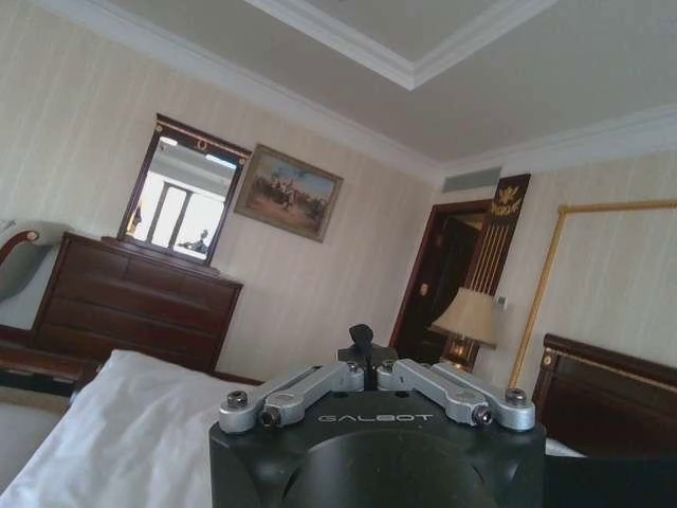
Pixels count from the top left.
[request] quick q: the spot at [628, 442] farther from cam than the spot at [160, 164]?
[reply] No
[request] How far is the spot at [208, 304] to the spot at [280, 134] (feet)?
[reply] About 5.1 feet
[request] How much distance separates the camera from the spot at [208, 304] (feet)?
[reply] About 9.6 feet
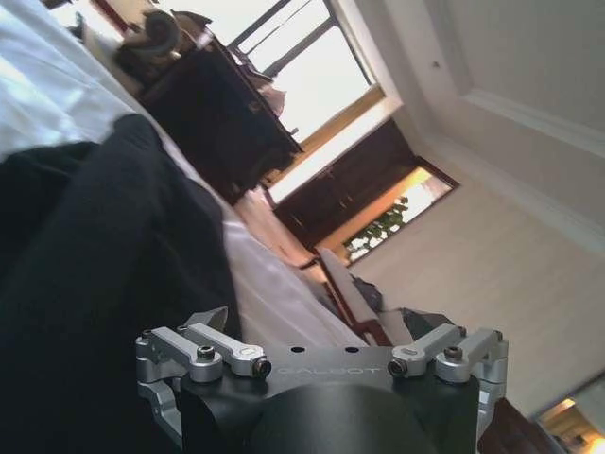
[request] quick q: the spot at [406, 106] farther from cam than the spot at [555, 94]?
[reply] Yes
[request] How far is the spot at [321, 200] to the spot at [555, 94] (feet)?
[reply] About 9.5 feet
[request] How much distance separates the camera from the spot at [179, 49] (feet)?
[reply] About 9.7 feet
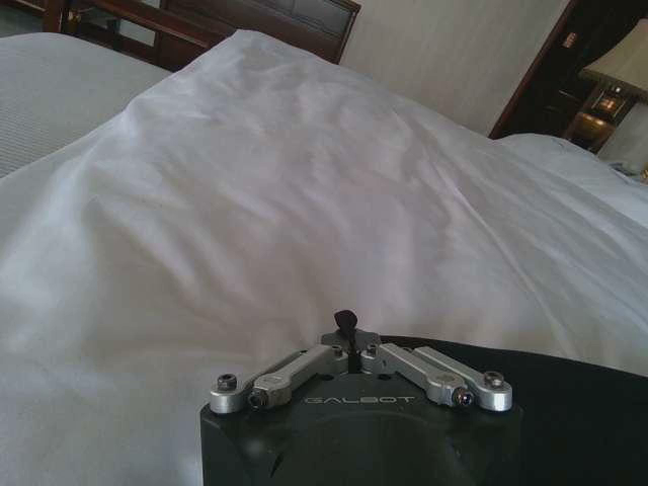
[request] quick q: the spot at [60, 316] farther from cam than the spot at [496, 26]?
[reply] No
[request] How far is the spot at [236, 314] to the spot at [150, 453] (feet)?
[reply] About 0.3 feet
[request] How much distance separates the camera from the spot at [236, 75] (feet)?
[reply] About 2.2 feet
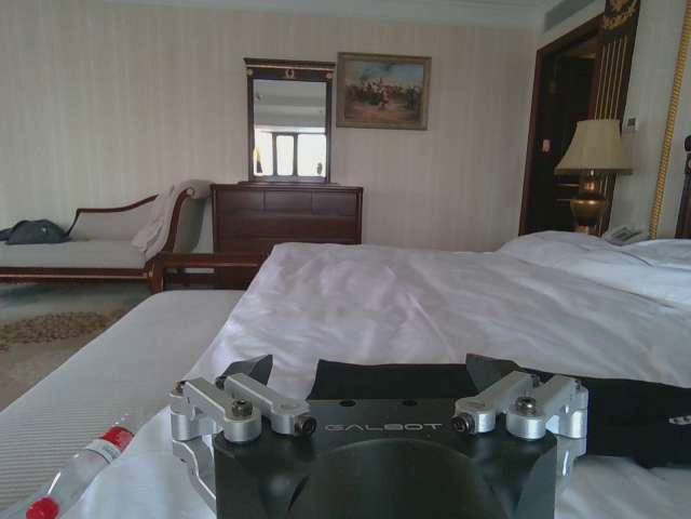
[request] quick q: the spot at [654, 310] farther from cam than the spot at [302, 129]?
[reply] No
[request] How far is the spot at [319, 328] to the spot at [62, 94] (feet)?
[reply] About 12.3 feet
[request] How much distance separates the camera from the spot at [23, 355] (feet)?
[reply] About 7.1 feet
